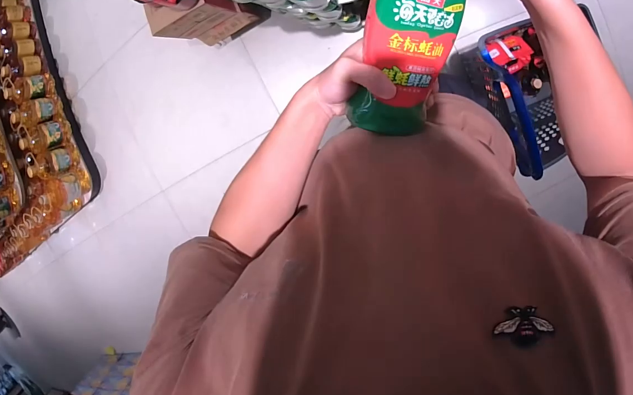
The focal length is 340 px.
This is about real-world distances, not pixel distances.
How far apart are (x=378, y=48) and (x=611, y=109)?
237 millimetres

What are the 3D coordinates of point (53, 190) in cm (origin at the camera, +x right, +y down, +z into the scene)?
(-174.1, 0.0, 176.0)

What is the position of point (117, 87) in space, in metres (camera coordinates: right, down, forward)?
(-1.255, -0.649, 1.779)

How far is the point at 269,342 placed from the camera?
0.657ft

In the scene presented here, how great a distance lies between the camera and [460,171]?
30.1 centimetres

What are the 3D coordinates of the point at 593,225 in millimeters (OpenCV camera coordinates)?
(248, 32, 234)

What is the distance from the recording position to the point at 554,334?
139mm

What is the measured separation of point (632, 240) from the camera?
17.6 cm

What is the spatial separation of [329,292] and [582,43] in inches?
11.51

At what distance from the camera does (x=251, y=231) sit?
1.309ft

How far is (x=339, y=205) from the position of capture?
12.33 inches

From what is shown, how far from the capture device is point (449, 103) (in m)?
0.496

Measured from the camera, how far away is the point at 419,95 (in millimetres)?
338

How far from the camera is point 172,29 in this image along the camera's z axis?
1.022 meters
